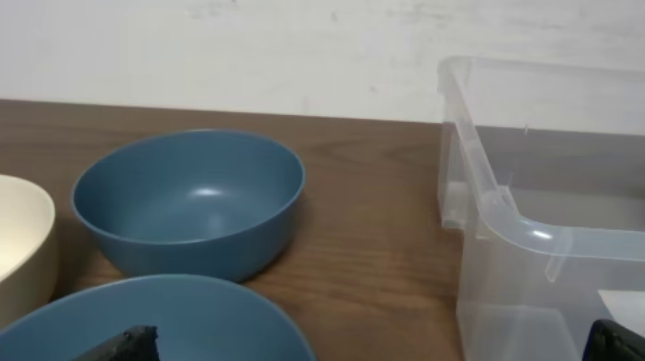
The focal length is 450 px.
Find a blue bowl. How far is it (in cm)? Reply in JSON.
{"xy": [185, 200], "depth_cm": 40.1}
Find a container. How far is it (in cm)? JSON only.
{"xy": [568, 138], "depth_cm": 44.1}
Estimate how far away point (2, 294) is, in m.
0.236
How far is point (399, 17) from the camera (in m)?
0.534
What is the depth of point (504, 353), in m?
0.243
